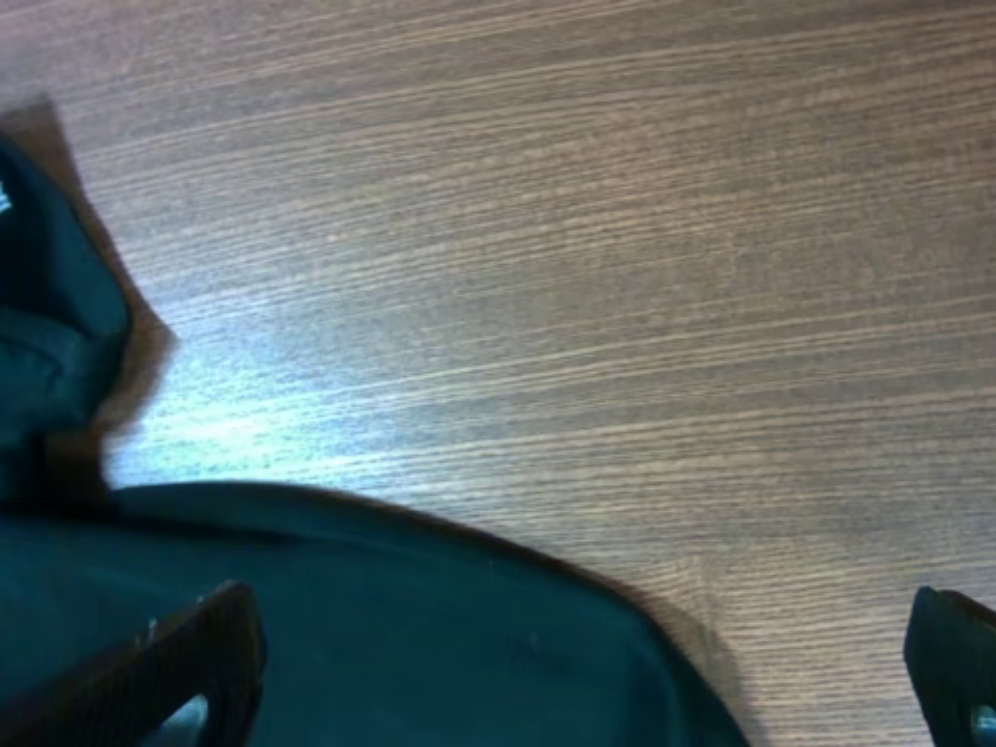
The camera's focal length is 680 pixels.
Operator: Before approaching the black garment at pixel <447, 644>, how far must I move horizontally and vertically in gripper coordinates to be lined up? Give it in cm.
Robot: 5.1 centimeters left, 10.4 centimeters down
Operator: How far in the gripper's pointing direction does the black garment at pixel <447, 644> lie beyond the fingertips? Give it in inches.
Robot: 3.7 inches
